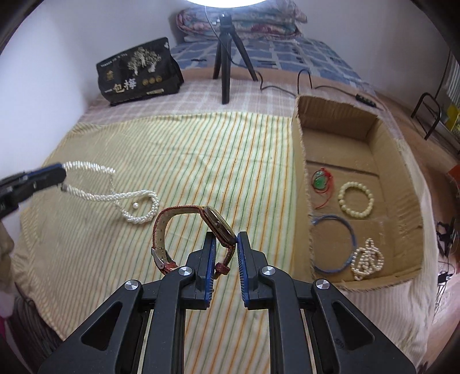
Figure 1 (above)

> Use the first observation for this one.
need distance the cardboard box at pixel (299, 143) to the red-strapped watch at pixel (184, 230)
Roughly 169 mm.
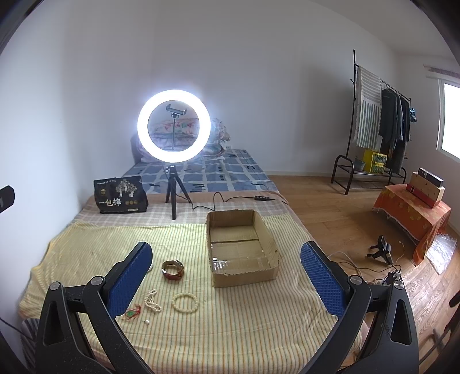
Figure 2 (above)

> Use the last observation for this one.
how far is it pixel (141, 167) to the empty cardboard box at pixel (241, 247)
Roughly 1074 mm.
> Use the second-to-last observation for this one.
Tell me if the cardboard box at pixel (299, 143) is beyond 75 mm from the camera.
Yes.
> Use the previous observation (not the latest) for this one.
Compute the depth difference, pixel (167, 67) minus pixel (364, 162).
Roughly 100 mm.
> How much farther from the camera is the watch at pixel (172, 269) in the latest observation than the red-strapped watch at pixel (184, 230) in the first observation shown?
228 mm.
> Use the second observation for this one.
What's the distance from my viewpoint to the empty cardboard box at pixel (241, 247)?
Roughly 518 mm.
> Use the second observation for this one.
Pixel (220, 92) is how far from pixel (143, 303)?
Roughly 1833 mm.
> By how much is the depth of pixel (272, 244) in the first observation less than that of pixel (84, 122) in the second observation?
429 mm.
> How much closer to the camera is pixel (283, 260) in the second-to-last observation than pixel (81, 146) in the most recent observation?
448 mm.
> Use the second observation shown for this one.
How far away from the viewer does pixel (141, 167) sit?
Roughly 1249 mm.
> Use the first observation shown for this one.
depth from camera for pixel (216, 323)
Roughly 149 mm.
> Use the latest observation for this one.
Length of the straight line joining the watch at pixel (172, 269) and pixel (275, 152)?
Roughly 1806 mm.
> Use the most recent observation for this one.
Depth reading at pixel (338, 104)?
Roughly 1711 mm.
